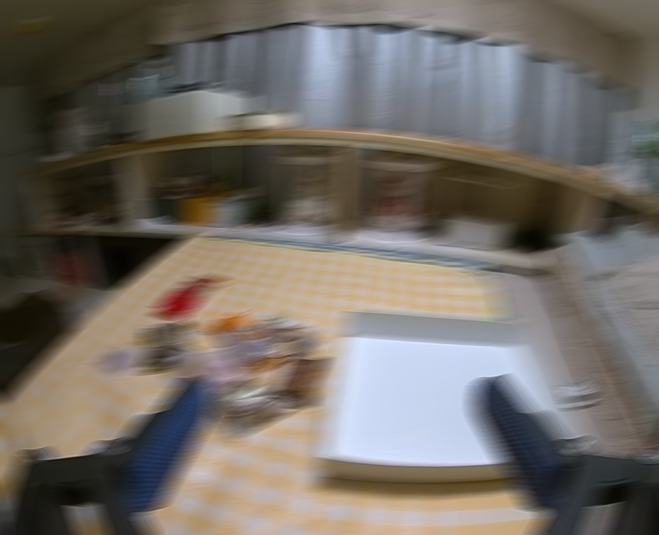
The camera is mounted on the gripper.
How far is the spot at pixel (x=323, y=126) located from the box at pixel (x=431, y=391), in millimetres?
839 millimeters.
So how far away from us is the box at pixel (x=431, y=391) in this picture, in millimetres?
396 millimeters.
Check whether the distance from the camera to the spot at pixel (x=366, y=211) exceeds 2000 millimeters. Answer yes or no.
No.
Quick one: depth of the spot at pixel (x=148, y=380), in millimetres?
377 millimeters.
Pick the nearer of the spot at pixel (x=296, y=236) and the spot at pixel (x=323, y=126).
The spot at pixel (x=296, y=236).
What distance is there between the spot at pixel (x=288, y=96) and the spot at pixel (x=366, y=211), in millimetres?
469 millimeters.
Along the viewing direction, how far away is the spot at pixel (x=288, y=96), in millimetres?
929 millimeters.
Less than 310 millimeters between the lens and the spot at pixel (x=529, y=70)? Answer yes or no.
No.
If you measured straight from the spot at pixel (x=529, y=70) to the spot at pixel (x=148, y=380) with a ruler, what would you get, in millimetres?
1227 millimeters.
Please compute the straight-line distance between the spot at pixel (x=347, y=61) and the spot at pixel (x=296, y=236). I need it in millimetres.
602 millimeters.
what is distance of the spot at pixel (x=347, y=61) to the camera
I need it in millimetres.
873 millimeters.
